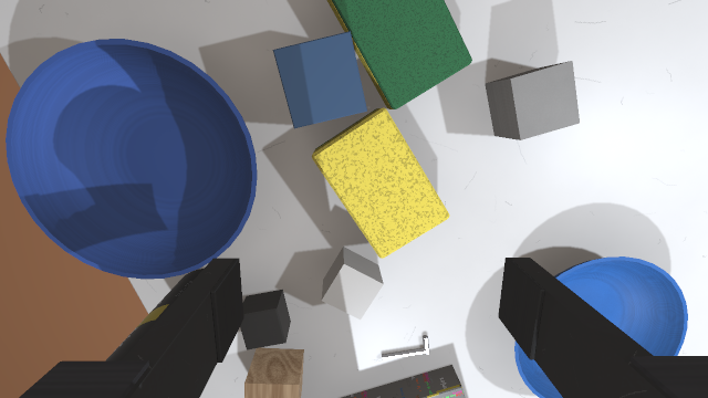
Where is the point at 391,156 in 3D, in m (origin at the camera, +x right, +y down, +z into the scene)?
(0.025, -0.028, 0.234)

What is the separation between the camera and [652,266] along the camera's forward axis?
26.7 cm

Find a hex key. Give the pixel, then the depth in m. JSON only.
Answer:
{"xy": [409, 352], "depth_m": 0.308}

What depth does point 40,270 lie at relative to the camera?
3.673ft

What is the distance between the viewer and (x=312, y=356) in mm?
309

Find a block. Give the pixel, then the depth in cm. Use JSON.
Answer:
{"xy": [264, 320], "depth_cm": 26.4}

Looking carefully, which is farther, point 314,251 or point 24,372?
point 24,372

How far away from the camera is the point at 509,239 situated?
0.290 metres

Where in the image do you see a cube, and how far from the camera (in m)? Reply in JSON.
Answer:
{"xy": [352, 283], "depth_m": 0.257}

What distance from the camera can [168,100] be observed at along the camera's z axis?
245 mm

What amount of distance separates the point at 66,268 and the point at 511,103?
1385 millimetres

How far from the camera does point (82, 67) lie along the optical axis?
0.213 m

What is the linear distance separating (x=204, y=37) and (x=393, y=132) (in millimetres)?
147

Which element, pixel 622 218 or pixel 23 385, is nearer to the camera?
pixel 622 218

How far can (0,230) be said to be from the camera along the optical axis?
1.083 meters

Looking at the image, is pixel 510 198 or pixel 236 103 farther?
pixel 510 198

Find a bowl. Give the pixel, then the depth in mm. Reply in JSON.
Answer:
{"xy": [131, 158], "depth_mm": 257}

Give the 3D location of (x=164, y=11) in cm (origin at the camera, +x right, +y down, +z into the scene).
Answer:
(-12.9, -12.7, 23.8)

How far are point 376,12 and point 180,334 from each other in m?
0.208

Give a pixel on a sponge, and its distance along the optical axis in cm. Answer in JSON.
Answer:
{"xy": [381, 182], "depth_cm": 23.9}

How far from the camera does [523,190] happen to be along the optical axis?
0.280 meters

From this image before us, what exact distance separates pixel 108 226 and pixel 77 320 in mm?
1241
